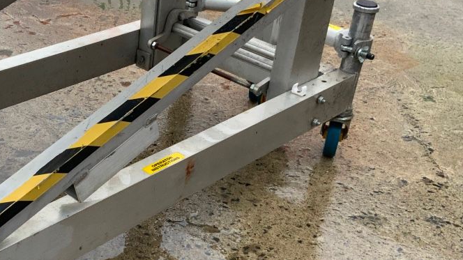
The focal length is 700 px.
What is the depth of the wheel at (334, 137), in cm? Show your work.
Edges: (336, 121), (327, 158)
True size ≈ 10.5 cm
Apparent size = sqrt((336 - 327)^2 + (158 - 121)^2) = 38 px
Distance from the camera = focal length * true size / apparent size = 700 * 10.5 / 38 = 193.4 cm
